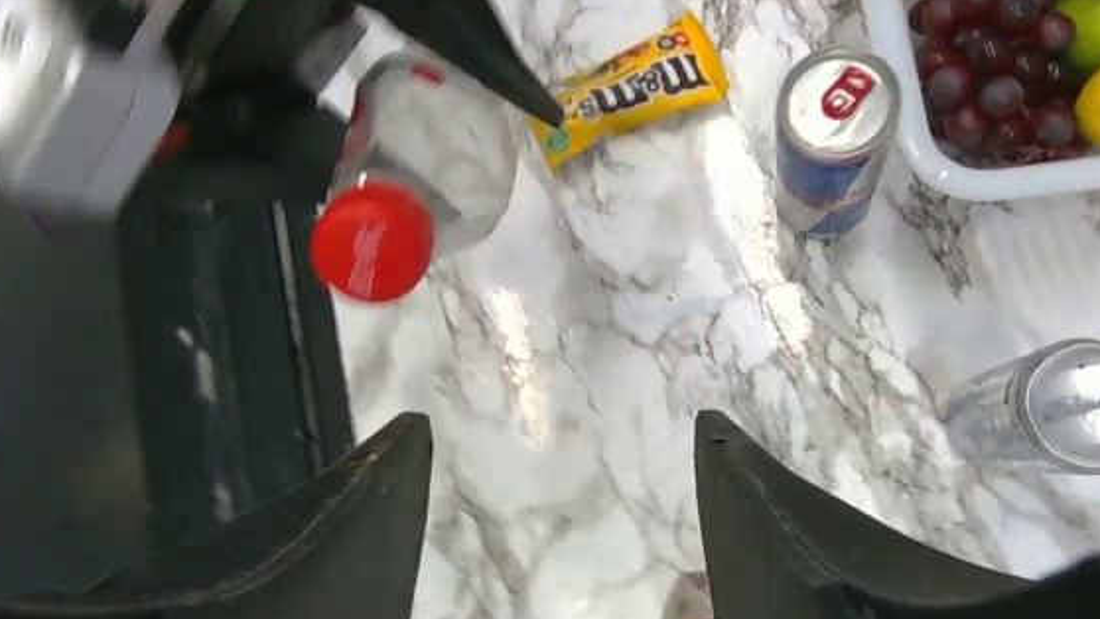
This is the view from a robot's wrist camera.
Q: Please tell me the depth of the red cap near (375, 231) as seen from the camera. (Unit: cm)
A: It's 19.2 centimeters away.
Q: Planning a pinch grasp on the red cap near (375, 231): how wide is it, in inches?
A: Best guess: 1.2 inches.
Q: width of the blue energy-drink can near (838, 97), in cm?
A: roughly 4.8 centimeters
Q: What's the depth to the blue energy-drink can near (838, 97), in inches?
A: I'd say 13.1 inches.
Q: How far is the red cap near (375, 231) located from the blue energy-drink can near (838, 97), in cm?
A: Looks like 22.7 centimeters.
